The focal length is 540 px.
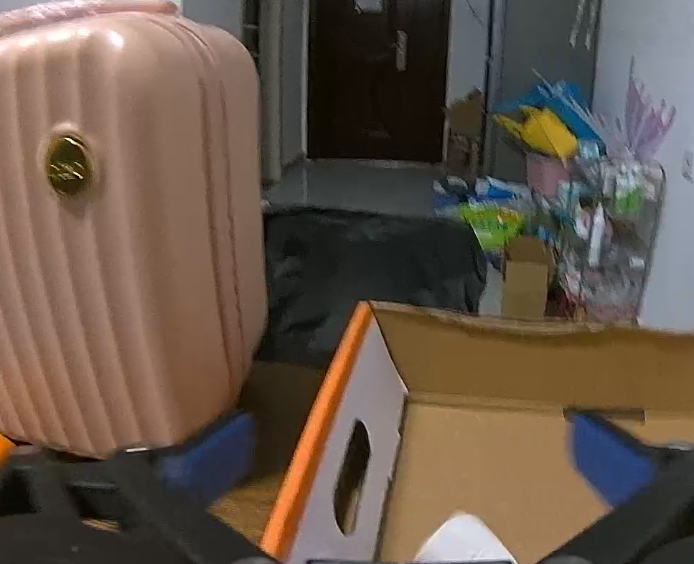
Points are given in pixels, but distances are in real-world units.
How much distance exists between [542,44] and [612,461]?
2735 mm

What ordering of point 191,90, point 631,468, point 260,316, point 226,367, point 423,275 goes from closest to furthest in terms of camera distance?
1. point 631,468
2. point 191,90
3. point 226,367
4. point 260,316
5. point 423,275

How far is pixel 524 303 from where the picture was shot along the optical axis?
73.42 inches

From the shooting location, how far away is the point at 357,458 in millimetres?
244

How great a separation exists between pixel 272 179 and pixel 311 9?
1557 mm

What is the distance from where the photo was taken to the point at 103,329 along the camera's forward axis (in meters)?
0.228

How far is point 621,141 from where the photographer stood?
197.9 cm

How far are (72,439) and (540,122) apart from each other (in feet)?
7.684

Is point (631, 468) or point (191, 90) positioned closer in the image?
point (631, 468)

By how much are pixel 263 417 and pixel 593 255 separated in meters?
1.664

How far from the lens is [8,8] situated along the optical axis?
86.14 inches

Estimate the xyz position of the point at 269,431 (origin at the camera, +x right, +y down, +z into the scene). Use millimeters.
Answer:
(-49, 91, 320)

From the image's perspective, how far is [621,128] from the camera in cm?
197.9

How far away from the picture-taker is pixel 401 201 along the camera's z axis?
138.42 inches

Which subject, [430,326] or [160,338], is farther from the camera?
[430,326]

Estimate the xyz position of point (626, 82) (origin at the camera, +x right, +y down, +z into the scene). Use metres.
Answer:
(1.157, -0.851, 1.931)

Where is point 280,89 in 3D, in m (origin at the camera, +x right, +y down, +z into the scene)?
(-0.502, -1.374, 3.673)

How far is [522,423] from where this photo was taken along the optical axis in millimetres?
318

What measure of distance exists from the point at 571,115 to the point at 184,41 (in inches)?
85.30

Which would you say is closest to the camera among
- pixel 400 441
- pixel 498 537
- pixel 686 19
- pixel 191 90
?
pixel 191 90

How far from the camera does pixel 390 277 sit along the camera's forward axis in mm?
1023

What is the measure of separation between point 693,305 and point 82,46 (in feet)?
5.304

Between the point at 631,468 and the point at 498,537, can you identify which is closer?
the point at 631,468
